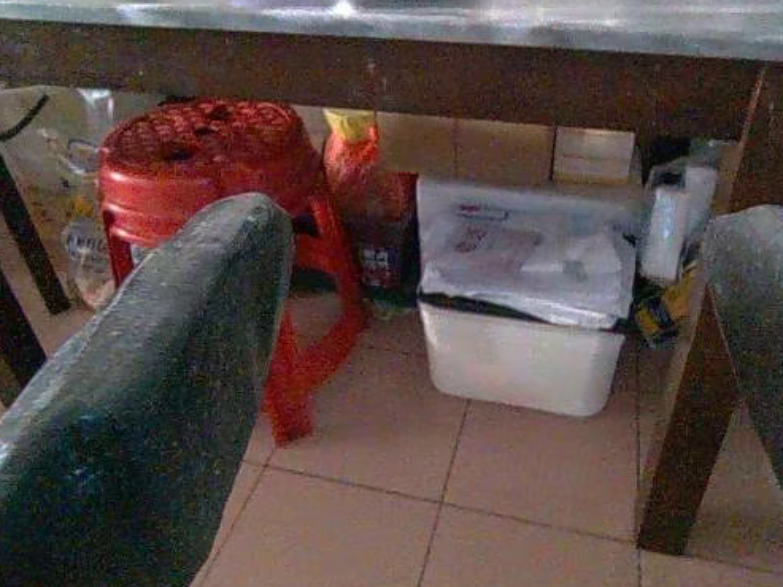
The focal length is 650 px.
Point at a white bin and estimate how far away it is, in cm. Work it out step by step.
Position in the image: (489, 357)
Endpoints: (427, 347), (612, 377)
Apparent size = √((612 - 427)² + (377 - 347)²) = 187 px
Actual size ≈ 28.7 cm
Distance = focal length · actual size / apparent size = 650 · 28.7 / 187 = 99.8 cm
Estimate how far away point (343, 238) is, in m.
1.088
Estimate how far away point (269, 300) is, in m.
0.088
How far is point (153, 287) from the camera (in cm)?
7.1
